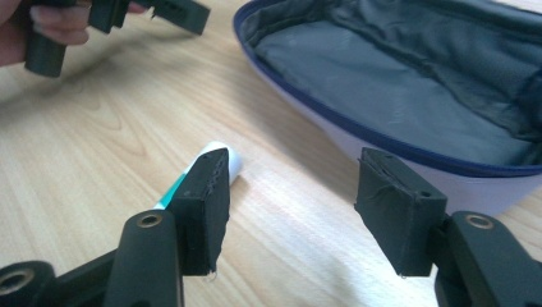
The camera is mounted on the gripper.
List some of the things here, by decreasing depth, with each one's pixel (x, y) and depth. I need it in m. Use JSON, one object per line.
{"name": "open blue fabric pouch", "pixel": [451, 90], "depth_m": 0.190}
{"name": "white and teal tube", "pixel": [234, 159], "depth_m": 0.169}

